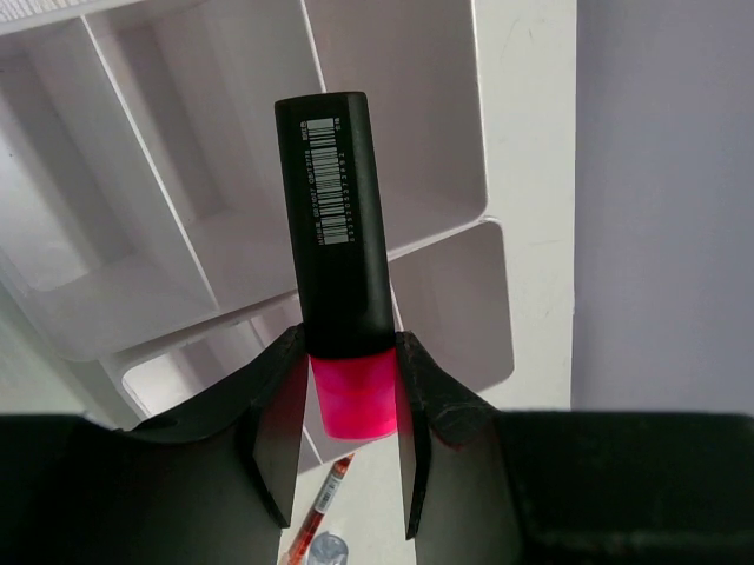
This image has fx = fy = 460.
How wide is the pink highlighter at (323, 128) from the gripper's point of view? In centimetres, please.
2.6 centimetres
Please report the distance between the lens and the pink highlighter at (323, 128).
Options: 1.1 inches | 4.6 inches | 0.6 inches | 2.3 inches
4.6 inches
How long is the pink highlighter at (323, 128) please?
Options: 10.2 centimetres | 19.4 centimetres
10.2 centimetres
